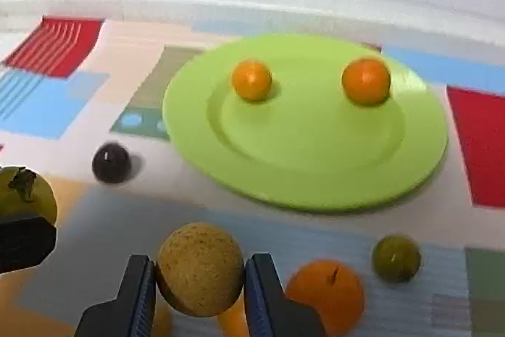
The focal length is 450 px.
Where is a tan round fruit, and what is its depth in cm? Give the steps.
Position in the image: (200, 267)
Opposite edges: (199, 222), (199, 317)
Apparent size = 317 − 222 = 95 px
True size ≈ 2.5 cm
Distance from the camera = focal length × true size ÷ apparent size = 450 × 2.5 ÷ 95 = 11.8 cm
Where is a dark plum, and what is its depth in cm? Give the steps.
Position in the image: (110, 161)
Opposite edges: (97, 150), (127, 180)
Apparent size = √((127 − 97)² + (180 − 150)²) = 42 px
True size ≈ 2.9 cm
Distance from the camera = focal length × true size ÷ apparent size = 450 × 2.9 ÷ 42 = 31.1 cm
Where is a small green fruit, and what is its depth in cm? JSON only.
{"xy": [395, 259], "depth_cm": 21.5}
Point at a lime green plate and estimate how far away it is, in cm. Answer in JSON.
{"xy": [301, 158], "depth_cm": 30.4}
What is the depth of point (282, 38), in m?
0.406
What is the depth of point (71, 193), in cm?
29.4
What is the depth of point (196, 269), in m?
0.109
